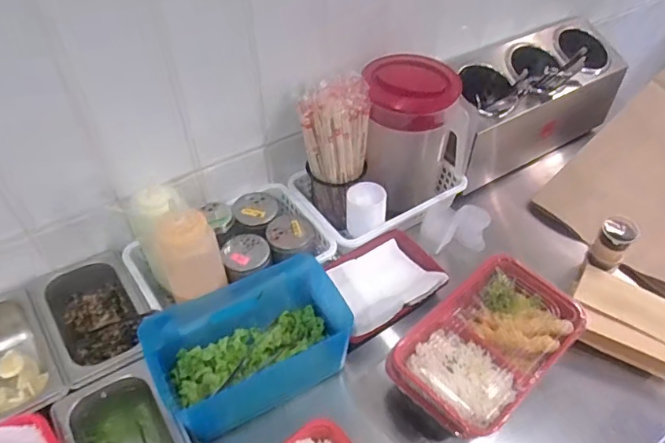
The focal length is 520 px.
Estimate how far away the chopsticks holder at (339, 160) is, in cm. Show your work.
Edges: (325, 80), (345, 227)
Physical span ≈ 21.1 cm
Span in pixels = √((345 - 325)² + (227 - 80)²) = 148 px
Depth = focal length × physical span / span in pixels = 520 × 21.1 / 148 = 74.1 cm
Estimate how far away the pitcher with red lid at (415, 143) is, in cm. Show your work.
Edges: (395, 53), (401, 213)
Physical span ≈ 23.8 cm
Span in pixels = √((401 - 395)² + (213 - 53)²) = 160 px
Depth = focal length × physical span / span in pixels = 520 × 23.8 / 160 = 77.3 cm
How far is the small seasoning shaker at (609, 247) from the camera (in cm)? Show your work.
Edges: (626, 218), (598, 268)
Physical span ≈ 8.2 cm
Span in pixels = √((626 - 598)² + (268 - 218)²) = 57 px
Depth = focal length × physical span / span in pixels = 520 × 8.2 / 57 = 74.8 cm
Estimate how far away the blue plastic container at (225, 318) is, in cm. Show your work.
Edges: (156, 388), (346, 302)
Physical span ≈ 25.0 cm
Span in pixels = √((346 - 156)² + (388 - 302)²) = 209 px
Depth = focal length × physical span / span in pixels = 520 × 25.0 / 209 = 62.2 cm
